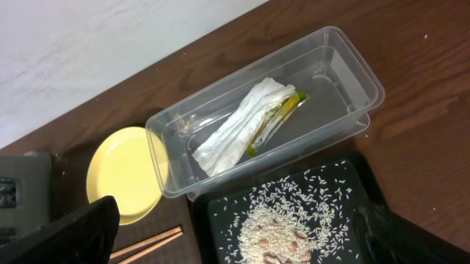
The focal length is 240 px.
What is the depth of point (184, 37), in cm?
50.7
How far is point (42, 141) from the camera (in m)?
0.576
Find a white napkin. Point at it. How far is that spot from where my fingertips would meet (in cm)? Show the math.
Where the fingertips would meet: pixel (232, 218), depth ≈ 9.5 cm
White napkin: pixel (217, 154), depth ≈ 40.9 cm
Forward = object depth - fingertip depth = 40.9 - 9.5 = 31.4 cm
Right of the fingertips ≈ -2.6 cm
Down from the fingertips ≈ 0.5 cm
Distance = √(forward² + right² + down²) = √(31.4² + (-2.6)² + 0.5²) = 31.5 cm
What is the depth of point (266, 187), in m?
0.389
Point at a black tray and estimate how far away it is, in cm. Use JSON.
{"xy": [209, 204], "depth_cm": 40.9}
